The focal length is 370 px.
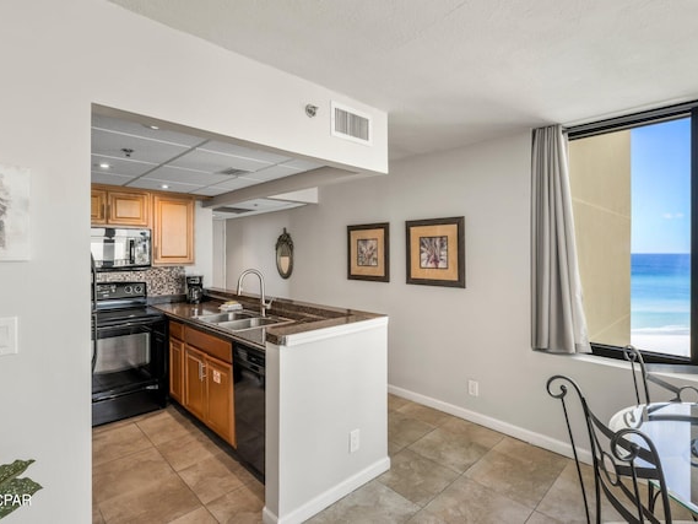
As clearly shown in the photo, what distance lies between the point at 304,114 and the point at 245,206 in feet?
9.21

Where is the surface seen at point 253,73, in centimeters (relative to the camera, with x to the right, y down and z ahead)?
(-49, -96, 188)

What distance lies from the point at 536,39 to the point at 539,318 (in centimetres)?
195

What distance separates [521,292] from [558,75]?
1.62 metres

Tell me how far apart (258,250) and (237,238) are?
2.83 ft

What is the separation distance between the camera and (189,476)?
2457mm

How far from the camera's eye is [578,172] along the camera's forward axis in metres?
3.01

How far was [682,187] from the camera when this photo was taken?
2548 millimetres

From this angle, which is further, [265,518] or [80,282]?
[265,518]

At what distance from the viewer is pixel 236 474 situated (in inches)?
98.3

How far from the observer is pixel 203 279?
4.36 meters

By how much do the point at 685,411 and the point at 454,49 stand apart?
208 centimetres

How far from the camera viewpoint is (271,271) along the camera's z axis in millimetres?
5823

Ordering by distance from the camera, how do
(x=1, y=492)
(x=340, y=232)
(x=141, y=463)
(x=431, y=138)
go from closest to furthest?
(x=1, y=492) → (x=141, y=463) → (x=431, y=138) → (x=340, y=232)

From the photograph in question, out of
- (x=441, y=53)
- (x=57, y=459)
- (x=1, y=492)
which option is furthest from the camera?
(x=441, y=53)

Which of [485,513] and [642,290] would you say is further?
[642,290]

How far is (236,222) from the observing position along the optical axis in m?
6.79

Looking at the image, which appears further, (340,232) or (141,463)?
(340,232)

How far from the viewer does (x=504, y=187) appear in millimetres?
3168

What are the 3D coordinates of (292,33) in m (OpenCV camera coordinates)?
(-0.26, -1.02, 1.67)

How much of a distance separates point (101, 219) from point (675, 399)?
4.62m

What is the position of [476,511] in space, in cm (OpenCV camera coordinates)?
(73, 144, 220)

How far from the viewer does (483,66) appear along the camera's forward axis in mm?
2000
